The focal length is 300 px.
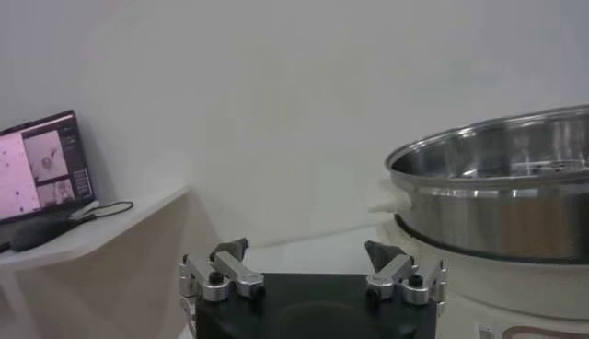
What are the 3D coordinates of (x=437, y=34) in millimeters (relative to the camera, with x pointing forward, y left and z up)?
(620, -293, 281)

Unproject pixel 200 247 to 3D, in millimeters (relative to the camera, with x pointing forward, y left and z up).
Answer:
(818, 259, -207)

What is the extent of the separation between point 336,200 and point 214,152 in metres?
0.324

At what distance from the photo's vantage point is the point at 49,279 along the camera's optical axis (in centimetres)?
91.6

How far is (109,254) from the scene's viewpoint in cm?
86.2

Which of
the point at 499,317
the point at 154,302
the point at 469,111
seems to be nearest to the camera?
the point at 499,317

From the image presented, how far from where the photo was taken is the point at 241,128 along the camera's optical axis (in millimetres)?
735

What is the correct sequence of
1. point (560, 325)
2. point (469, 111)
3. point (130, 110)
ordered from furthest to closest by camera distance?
point (130, 110) → point (469, 111) → point (560, 325)

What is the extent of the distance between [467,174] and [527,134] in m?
0.096

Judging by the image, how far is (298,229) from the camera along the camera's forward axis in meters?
0.767

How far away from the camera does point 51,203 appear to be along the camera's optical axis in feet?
2.620

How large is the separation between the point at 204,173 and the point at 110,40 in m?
0.398

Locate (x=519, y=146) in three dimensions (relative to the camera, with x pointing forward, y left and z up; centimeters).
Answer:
(44.0, -32.9, 3.5)

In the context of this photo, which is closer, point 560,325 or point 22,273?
point 560,325

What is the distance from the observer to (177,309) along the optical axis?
0.876 m

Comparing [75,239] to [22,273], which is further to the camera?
[22,273]

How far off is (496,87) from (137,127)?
0.837m

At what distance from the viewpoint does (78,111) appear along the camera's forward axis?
0.788 metres

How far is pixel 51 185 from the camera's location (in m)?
0.794

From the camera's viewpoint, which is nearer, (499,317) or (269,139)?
(499,317)

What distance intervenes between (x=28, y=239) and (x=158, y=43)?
490 millimetres

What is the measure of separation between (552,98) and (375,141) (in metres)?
0.357

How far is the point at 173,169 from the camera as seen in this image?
0.783 metres
